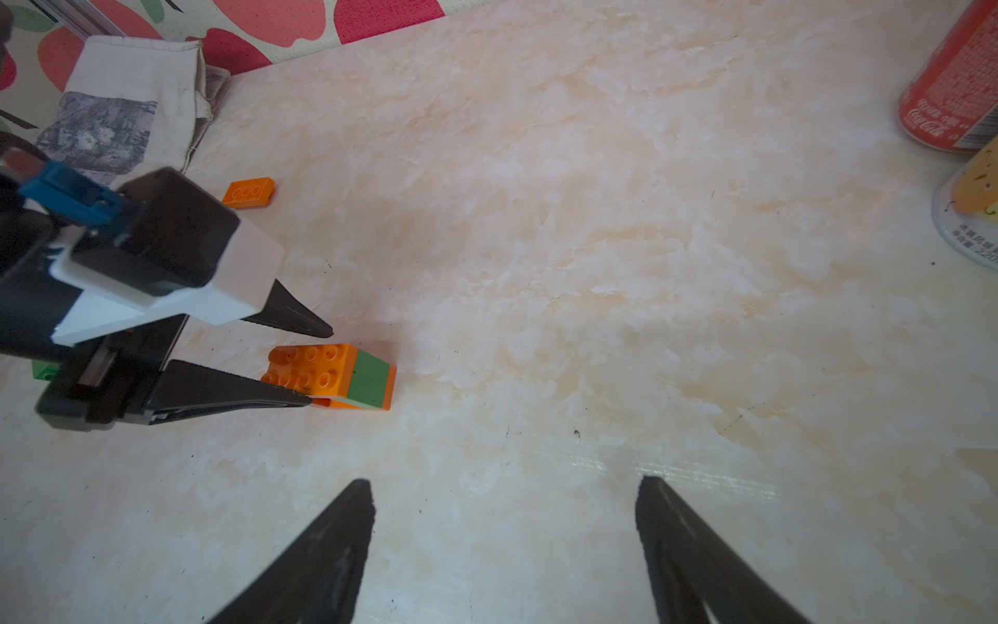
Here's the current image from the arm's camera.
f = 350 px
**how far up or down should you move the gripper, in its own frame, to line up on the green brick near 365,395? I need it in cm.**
7.6 cm down.

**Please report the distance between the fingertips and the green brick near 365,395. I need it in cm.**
17.7 cm.

